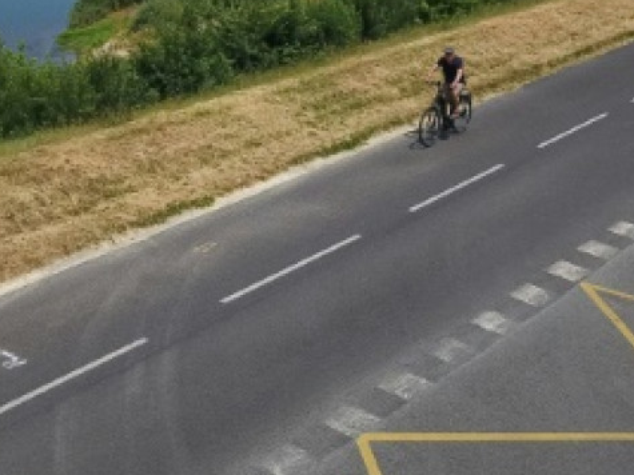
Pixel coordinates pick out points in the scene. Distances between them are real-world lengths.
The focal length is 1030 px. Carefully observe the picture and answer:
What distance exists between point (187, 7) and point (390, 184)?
19.9 m

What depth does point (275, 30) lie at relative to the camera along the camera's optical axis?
30561 mm

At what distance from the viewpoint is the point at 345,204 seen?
17.8 m

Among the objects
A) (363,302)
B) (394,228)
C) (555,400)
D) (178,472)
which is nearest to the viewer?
(178,472)

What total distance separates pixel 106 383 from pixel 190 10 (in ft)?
77.3

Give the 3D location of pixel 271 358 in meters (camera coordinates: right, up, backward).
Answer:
(-0.57, -1.41, -12.33)

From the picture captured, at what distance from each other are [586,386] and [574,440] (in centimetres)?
125

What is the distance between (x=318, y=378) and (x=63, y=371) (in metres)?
2.92

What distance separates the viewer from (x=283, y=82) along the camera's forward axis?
2561 cm

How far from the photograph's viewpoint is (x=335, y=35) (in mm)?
31972

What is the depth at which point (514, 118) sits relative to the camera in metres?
23.4

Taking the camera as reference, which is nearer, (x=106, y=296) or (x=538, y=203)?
(x=106, y=296)

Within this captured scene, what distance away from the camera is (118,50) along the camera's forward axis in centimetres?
3977

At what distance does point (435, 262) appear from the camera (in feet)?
50.3

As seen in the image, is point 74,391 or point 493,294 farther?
point 493,294

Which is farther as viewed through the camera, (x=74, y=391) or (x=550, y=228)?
(x=550, y=228)

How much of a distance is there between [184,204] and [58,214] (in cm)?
219

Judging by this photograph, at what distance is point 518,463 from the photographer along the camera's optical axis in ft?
34.9

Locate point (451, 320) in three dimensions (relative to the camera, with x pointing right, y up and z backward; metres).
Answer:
(1.63, -1.02, -13.54)

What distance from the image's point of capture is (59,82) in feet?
77.6

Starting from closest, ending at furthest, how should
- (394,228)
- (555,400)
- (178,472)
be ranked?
(178,472) < (555,400) < (394,228)

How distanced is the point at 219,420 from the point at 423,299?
162 inches

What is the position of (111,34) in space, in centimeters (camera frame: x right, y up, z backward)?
(-974, 967, -4755)
